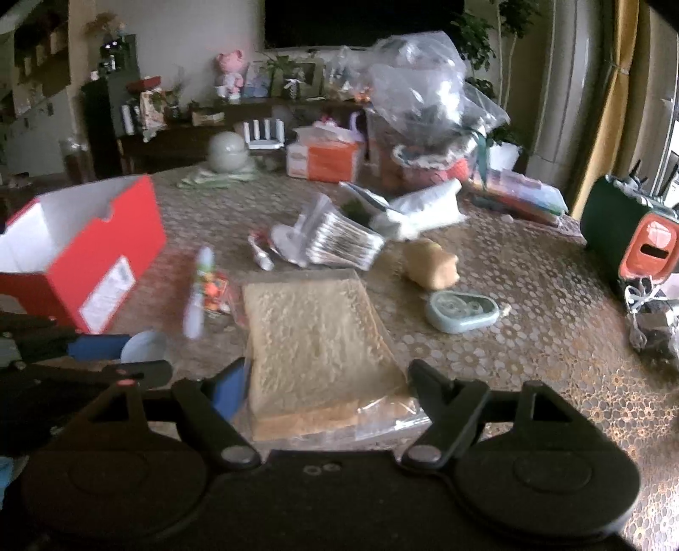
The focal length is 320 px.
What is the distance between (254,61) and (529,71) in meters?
1.70

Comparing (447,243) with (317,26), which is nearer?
(447,243)

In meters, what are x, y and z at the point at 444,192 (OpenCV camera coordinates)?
(0.172, -0.149, 0.451)

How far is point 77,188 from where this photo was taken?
0.35m

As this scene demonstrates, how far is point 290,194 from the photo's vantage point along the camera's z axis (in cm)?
52.5

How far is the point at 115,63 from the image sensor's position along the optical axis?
1.59 m

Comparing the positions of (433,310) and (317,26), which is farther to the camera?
(317,26)

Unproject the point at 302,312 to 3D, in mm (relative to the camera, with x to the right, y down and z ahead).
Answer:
(-15, 12, 159)

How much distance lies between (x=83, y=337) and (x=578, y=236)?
0.71 metres

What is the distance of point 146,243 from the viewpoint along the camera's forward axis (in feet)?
1.17

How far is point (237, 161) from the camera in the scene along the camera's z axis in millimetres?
579

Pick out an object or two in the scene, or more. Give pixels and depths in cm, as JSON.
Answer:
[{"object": "pale blue tape dispenser", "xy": [463, 312], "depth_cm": 29.5}, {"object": "cotton swab pack", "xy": [340, 242], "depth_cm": 34.3}, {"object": "tan toy", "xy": [431, 265], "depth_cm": 31.2}]

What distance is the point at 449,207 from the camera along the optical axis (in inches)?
18.29

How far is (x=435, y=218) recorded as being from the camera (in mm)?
452

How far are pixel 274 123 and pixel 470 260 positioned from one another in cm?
180.1

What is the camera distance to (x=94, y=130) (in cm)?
189.7

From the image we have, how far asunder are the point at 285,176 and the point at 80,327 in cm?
46.2

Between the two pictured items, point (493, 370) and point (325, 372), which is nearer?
point (325, 372)
